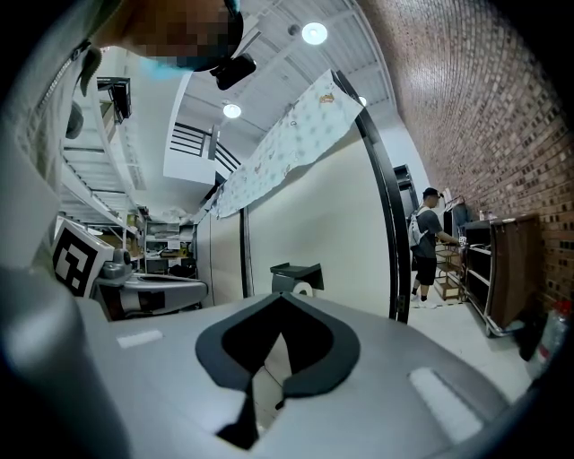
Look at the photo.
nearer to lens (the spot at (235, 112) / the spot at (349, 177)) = the spot at (349, 177)
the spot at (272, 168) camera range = 681 mm
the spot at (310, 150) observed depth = 475 mm
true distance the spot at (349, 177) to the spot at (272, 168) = 439 mm
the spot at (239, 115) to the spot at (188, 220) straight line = 3828 mm
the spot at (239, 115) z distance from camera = 3700 mm
